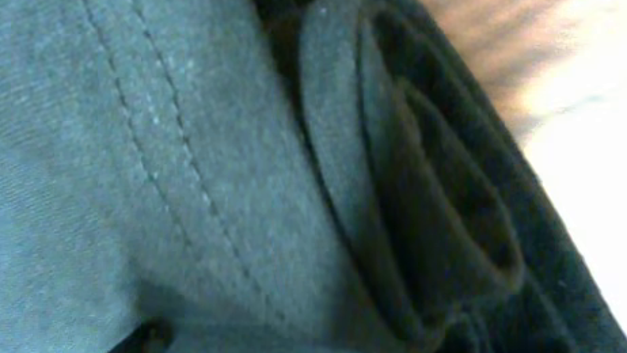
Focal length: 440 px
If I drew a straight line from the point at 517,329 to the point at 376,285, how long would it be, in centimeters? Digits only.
3.5
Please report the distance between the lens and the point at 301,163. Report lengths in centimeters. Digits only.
7.2
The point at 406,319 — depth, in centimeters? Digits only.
7.7
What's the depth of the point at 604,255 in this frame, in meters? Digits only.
0.086
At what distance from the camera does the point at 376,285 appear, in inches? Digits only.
3.0
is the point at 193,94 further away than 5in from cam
No
